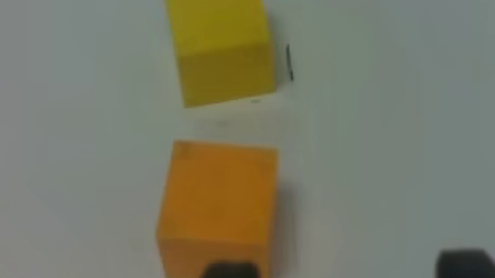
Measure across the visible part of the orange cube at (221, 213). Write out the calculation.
True size: about 4.3 cm
Edges: (160, 209), (276, 218)
Apparent size = sqrt((276 - 160)^2 + (218 - 209)^2) = 116 px
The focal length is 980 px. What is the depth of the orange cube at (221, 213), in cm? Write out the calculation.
Depth = focal length * true size / apparent size = 980 * 4.3 / 116 = 36.3 cm
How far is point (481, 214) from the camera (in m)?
0.403
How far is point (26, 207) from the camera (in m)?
0.400
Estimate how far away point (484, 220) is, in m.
0.401
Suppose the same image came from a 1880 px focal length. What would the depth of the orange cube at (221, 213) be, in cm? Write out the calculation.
Depth = focal length * true size / apparent size = 1880 * 4.3 / 116 = 69.7 cm
